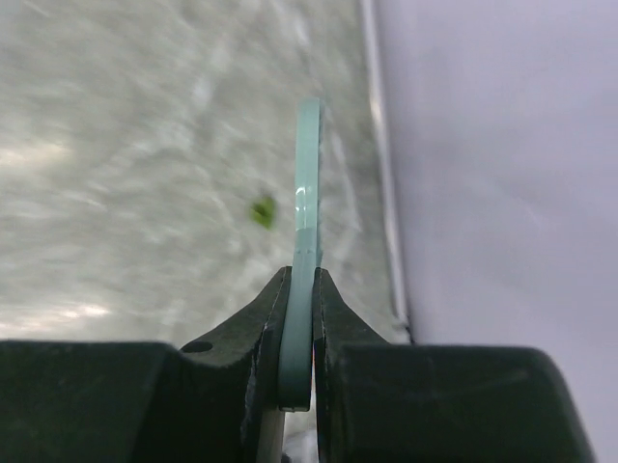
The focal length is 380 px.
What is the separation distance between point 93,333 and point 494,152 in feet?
1.213

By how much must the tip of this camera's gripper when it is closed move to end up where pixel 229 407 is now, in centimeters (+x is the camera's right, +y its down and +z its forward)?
(-0.6, 0.6, -9.8)

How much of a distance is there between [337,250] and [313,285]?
27.5 centimetres

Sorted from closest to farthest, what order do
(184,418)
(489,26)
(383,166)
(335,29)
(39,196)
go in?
(184,418), (489,26), (39,196), (335,29), (383,166)

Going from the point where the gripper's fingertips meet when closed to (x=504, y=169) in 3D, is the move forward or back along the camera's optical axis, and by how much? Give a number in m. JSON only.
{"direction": "forward", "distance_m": 0.140}

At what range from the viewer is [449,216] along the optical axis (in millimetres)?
365

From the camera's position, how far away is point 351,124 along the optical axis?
37.5 cm

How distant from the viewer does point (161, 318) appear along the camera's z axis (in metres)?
0.348

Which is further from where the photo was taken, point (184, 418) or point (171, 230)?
point (171, 230)

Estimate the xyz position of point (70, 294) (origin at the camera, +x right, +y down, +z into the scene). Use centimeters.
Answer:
(-21.0, 5.6, 32.1)

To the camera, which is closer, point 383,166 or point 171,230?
point 171,230

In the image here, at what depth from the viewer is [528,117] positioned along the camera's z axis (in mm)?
259

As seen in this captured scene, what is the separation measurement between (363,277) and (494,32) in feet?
0.818

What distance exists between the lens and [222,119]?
337 millimetres

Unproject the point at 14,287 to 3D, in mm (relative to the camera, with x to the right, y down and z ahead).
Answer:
(-246, 48, 307)

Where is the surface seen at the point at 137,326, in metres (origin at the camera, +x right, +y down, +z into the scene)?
(-0.162, 0.088, 0.342)

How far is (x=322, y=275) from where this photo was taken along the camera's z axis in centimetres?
12.8

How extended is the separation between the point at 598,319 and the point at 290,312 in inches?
9.41

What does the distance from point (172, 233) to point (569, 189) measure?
30.9 centimetres

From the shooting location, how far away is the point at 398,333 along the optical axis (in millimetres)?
442

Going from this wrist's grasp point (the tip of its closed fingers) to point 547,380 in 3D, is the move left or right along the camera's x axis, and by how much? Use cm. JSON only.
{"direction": "right", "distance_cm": 2.5}

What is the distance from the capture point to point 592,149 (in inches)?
8.78

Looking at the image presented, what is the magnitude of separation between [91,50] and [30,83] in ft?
0.169

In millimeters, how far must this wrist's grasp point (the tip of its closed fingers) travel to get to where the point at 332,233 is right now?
240

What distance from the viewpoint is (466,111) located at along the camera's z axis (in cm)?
31.2

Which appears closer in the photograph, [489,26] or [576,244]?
[576,244]

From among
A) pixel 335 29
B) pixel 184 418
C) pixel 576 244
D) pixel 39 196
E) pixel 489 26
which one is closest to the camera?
pixel 184 418
